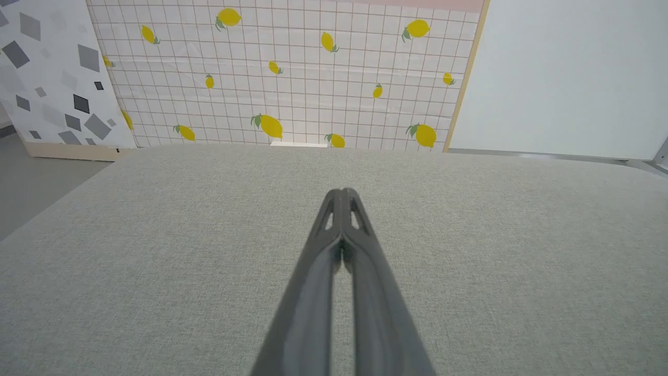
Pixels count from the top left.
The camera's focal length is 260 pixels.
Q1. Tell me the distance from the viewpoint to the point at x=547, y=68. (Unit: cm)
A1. The point at x=547, y=68 sits about 97.6 centimetres away.

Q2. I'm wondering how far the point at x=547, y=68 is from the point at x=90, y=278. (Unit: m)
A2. My estimate is 1.417 metres.

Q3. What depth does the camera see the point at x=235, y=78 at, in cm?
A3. 88.9 centimetres from the camera.

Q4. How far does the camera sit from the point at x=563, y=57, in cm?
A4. Maybe 95.3 centimetres.

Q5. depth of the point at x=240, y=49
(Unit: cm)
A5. Close to 83.8 centimetres.

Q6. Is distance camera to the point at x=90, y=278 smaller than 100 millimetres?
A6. Nope

